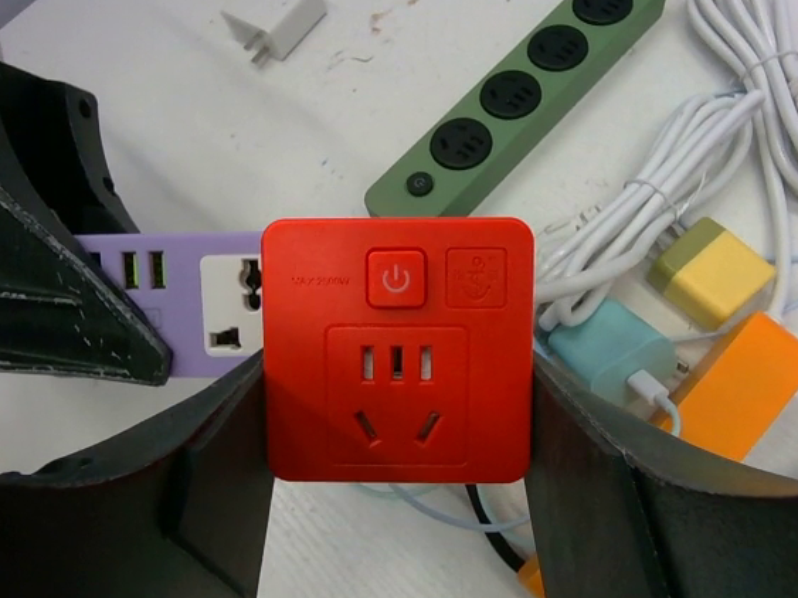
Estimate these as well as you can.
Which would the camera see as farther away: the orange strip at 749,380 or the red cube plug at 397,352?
the orange strip
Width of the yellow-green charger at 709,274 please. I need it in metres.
approximately 0.046 m
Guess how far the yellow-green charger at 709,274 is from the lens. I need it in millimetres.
approximately 275 mm
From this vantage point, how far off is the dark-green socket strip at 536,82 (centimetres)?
approximately 33.2 cm
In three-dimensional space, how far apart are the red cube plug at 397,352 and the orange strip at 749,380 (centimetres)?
approximately 18.4 cm
